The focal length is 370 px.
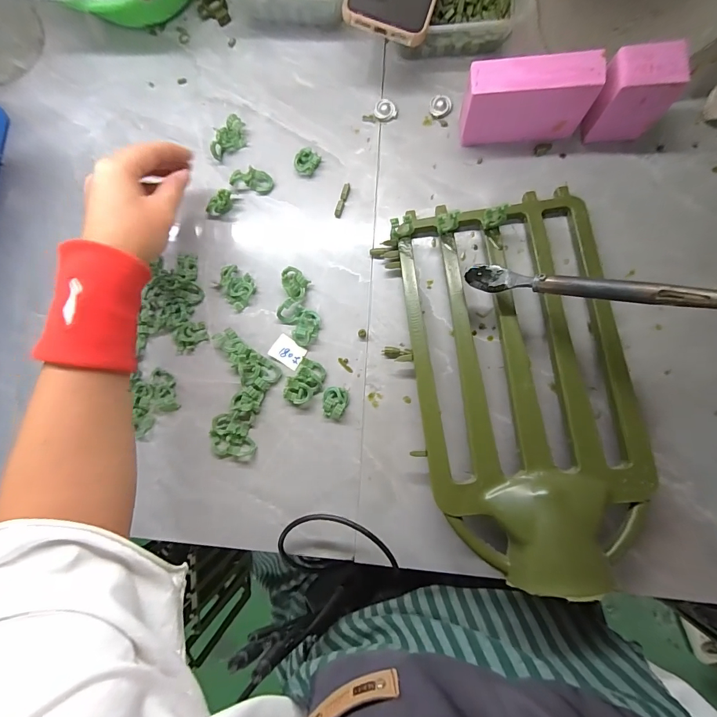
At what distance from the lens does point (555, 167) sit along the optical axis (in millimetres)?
371

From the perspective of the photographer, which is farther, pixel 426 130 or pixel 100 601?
pixel 426 130

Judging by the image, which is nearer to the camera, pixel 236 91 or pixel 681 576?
pixel 681 576

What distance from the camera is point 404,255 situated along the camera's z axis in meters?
0.363

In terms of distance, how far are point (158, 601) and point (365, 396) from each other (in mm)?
231

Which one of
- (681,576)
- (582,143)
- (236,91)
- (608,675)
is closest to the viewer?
(608,675)

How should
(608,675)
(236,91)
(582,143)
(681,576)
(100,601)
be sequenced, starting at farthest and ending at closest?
1. (236,91)
2. (582,143)
3. (681,576)
4. (608,675)
5. (100,601)

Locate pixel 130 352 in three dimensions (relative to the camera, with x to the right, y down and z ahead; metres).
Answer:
(-0.191, -0.005, 0.309)

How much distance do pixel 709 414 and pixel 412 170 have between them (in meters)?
0.365

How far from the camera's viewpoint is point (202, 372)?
38.9 cm

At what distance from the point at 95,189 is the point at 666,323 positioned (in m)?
0.510

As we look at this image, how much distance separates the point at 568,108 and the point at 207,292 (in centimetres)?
39.0

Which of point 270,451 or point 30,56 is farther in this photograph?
point 30,56

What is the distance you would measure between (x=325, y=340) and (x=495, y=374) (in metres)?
0.171

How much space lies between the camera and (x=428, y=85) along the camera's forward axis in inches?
15.69

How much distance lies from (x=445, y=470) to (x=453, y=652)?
0.436 ft

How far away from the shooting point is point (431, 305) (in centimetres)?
36.9

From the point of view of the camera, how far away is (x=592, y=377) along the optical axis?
0.350 m

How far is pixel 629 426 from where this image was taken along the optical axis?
12.00 inches

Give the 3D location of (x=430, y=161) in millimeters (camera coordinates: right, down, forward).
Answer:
(75, -207, 387)

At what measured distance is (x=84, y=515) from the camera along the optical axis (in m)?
0.254

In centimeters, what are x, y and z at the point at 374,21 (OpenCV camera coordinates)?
(1.4, -30.4, 33.3)

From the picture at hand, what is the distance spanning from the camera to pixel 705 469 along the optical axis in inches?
12.90
